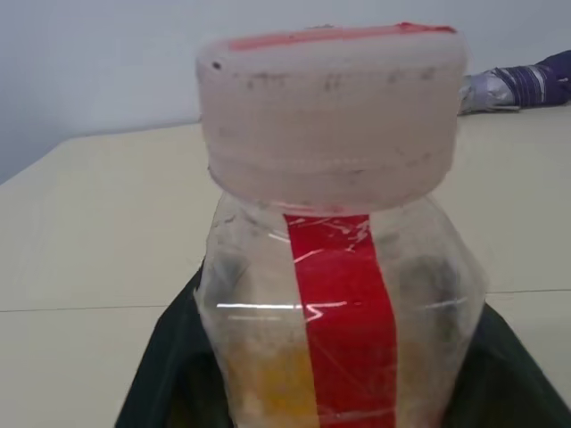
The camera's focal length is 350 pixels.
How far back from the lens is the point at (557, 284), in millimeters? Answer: 201 mm
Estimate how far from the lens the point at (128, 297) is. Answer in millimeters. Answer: 255 mm
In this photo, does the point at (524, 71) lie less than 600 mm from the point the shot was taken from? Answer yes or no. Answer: yes
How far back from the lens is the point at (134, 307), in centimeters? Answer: 24 cm
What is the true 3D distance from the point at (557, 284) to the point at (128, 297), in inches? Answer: 11 in
